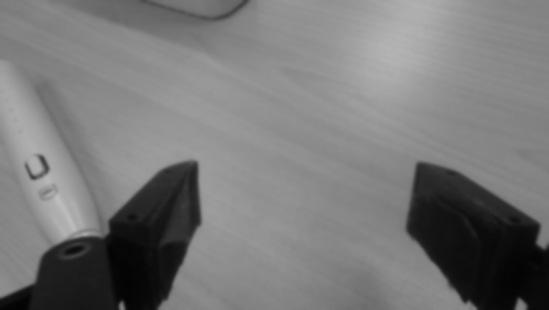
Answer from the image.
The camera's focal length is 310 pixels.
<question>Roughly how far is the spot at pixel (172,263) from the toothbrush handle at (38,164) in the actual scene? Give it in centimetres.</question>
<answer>11.8 cm or so.</answer>
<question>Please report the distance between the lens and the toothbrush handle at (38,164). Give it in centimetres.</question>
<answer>Estimated at 14.8 cm.</answer>
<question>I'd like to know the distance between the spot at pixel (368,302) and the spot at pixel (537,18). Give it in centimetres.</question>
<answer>26.7 cm</answer>
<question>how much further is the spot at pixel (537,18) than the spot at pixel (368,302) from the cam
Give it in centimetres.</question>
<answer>Roughly 11.4 cm farther from the camera.</answer>
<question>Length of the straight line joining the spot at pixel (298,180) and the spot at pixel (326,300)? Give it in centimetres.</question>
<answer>Around 6.1 cm, point to point.</answer>
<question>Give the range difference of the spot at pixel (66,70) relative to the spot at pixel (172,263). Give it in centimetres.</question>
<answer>The spot at pixel (66,70) is 14.9 cm farther back.</answer>
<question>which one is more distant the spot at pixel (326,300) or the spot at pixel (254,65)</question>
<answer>The farther one is the spot at pixel (254,65).</answer>
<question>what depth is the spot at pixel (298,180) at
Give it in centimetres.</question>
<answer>Around 16.5 cm.</answer>
